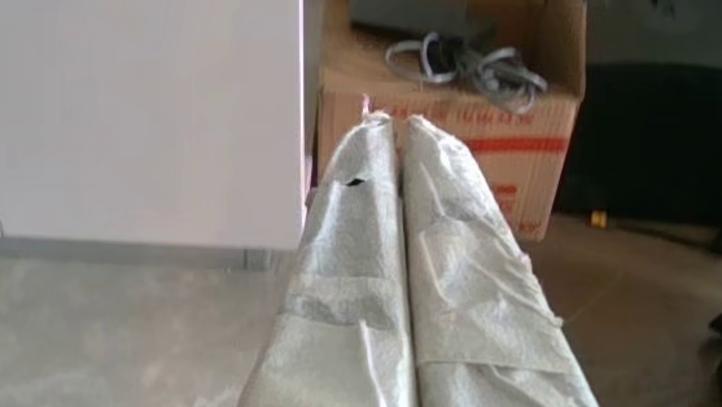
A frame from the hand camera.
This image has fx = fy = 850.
1. what depth is pixel x=227, y=25 at
[A] 49.3 in
[B] 18.0 in
[C] 29.8 in
[C]
2. What's the z-distance of pixel x=236, y=243 from the camera?
[A] 62.6 in
[B] 37.6 in
[C] 22.6 in
[D] 13.6 in
[B]
3. What distance separates pixel x=691, y=285 from the camera?
[A] 42.9 in
[B] 27.0 in
[C] 68.4 in
[A]
4. how far is it pixel x=130, y=284 to pixel x=709, y=401
[A] 27.8 in
[B] 111.5 in
[C] 13.9 in
[D] 55.7 in
[A]
